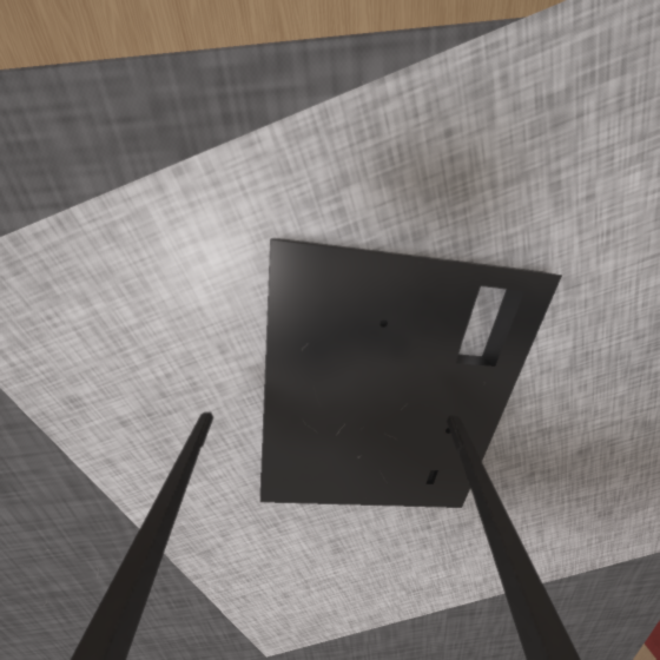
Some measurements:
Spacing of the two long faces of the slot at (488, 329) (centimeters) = 2.4
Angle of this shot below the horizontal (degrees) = 68
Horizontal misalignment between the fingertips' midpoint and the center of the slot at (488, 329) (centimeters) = 9.3
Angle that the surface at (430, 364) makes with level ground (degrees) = 0
